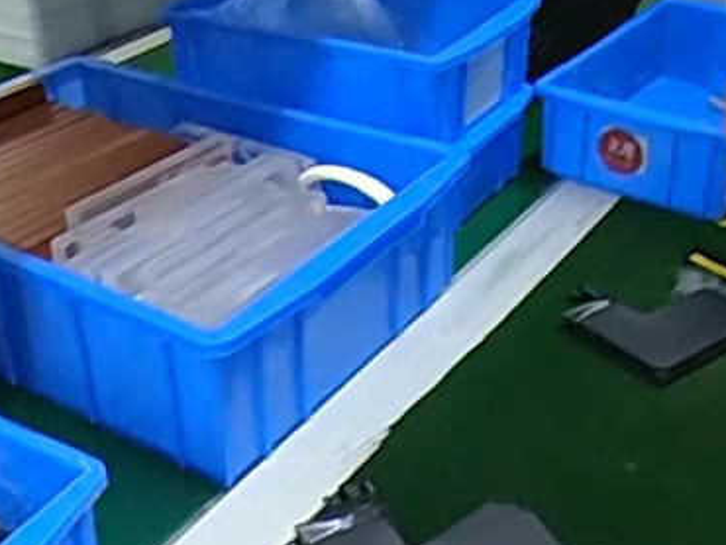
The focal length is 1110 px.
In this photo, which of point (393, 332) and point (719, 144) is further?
point (719, 144)

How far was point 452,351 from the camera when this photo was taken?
21.83 inches

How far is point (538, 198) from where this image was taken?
68.6cm

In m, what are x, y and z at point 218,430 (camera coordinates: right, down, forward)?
(-0.059, 0.065, 0.457)

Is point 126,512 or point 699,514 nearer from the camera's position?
point 699,514

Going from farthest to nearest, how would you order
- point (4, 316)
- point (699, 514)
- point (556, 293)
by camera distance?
point (556, 293)
point (4, 316)
point (699, 514)

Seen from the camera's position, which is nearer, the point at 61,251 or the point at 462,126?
the point at 61,251

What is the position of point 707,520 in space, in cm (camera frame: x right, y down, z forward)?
(13.8, 10.0, 45.3)

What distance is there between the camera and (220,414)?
1.483 ft

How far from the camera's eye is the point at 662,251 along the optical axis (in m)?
0.625

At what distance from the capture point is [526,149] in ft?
2.343

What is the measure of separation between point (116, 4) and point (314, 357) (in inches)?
23.31

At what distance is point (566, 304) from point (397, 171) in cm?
11.3

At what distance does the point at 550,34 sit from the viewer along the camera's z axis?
0.834m

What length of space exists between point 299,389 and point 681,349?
18.7 cm

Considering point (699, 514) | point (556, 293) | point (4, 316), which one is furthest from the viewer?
point (556, 293)

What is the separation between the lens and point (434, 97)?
1.916 feet

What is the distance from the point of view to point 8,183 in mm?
605

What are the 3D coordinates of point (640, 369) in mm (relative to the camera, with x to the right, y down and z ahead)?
(131, 46, 528)

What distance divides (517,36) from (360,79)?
0.109m

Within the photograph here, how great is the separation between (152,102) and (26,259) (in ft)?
0.708

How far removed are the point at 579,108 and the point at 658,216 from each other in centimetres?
8.0

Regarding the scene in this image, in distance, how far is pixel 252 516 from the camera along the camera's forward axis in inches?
17.63
